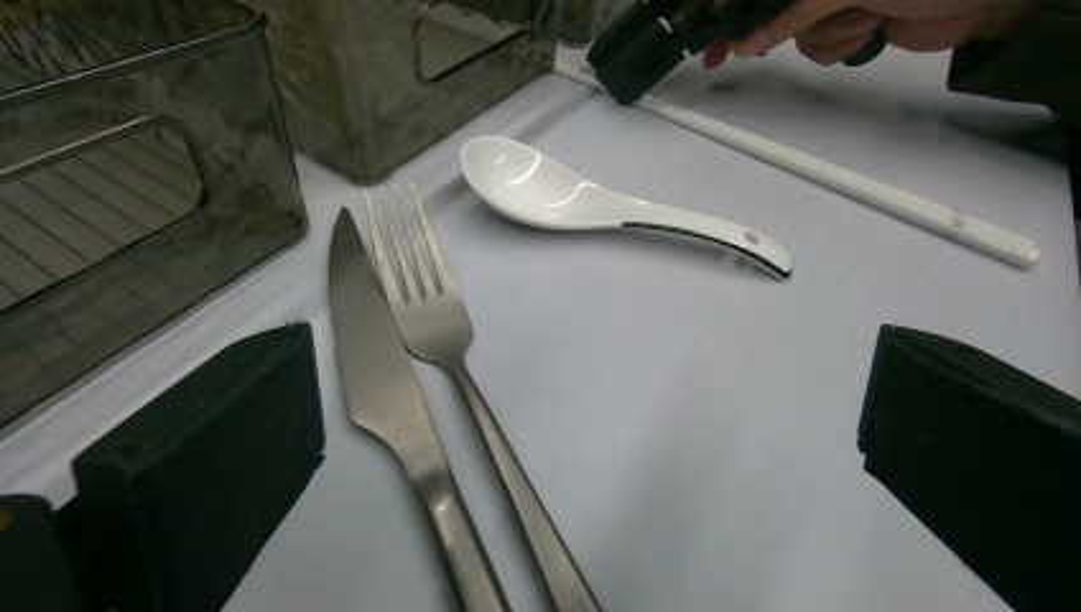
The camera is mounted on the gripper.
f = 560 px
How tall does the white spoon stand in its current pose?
0.021 meters

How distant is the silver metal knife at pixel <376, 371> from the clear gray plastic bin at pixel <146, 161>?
0.148 meters

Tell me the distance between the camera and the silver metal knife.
0.167 meters

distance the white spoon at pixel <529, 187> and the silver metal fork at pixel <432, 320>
0.072 meters

